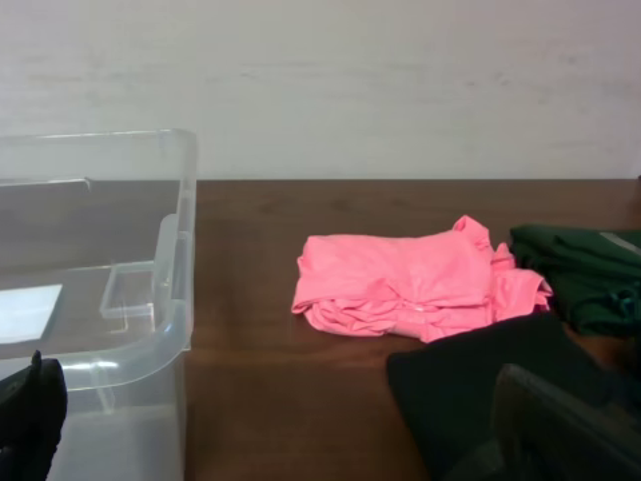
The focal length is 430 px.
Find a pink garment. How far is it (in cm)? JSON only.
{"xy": [429, 287], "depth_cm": 34.7}
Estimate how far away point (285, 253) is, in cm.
45.3
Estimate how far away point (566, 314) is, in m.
0.349
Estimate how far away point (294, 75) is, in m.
0.538
